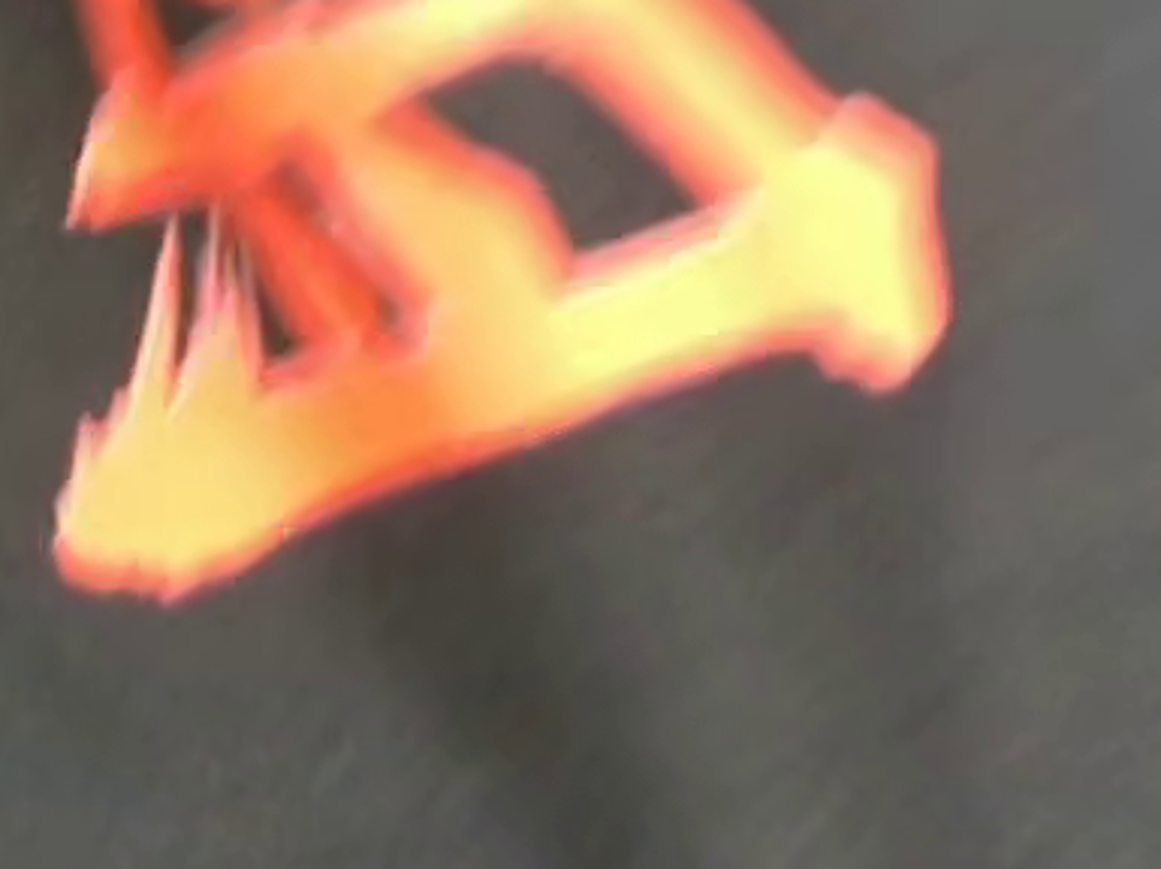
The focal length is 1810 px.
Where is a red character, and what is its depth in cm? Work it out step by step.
Pixel: (459, 333)
Opposite edges: (158, 273), (942, 273)
Size in the image = 942 − 158 = 784 px
True size ≈ 4.8 cm
Distance from the camera = focal length × true size / size in the image = 1810 × 4.8 / 784 = 11.1 cm
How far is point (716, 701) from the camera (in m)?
0.12
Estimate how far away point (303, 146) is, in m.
0.11
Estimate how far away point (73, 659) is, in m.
0.12
